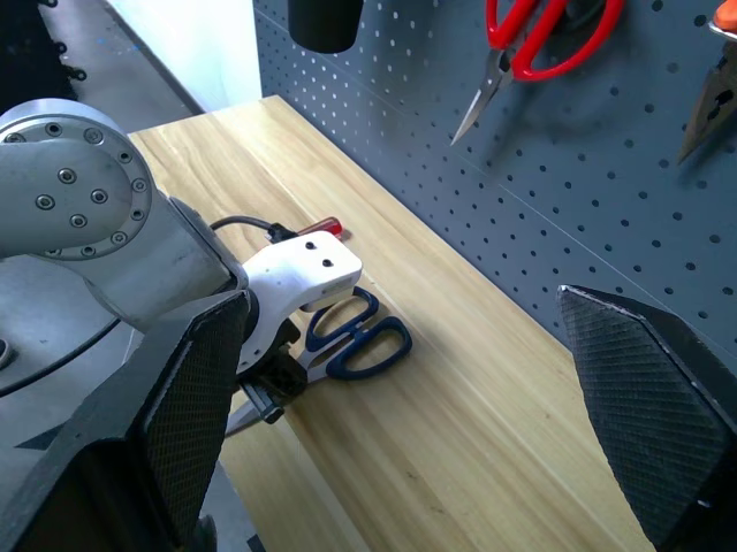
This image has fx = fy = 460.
[request] Does the spot at x=516, y=427 sit beyond the 27 cm mark from the camera? Write 1 for yes and 0 for no.
[reply] 1
[request] Does the spot at x=306, y=161 sit beyond the 20 cm mark from the camera? Write 1 for yes and 0 for no.
[reply] 1
[request] Does the spot at x=363, y=148 sit beyond the 30 cm mark from the camera? Write 1 for yes and 0 for no.
[reply] 1
[request] Does the spot at x=236, y=434 sit beyond the 20 cm mark from the camera? Write 1 for yes and 0 for no.
[reply] 1
[request] Does the spot at x=579, y=200 sit beyond the 60 cm mark from the camera? Write 1 for yes and 0 for no.
[reply] 0
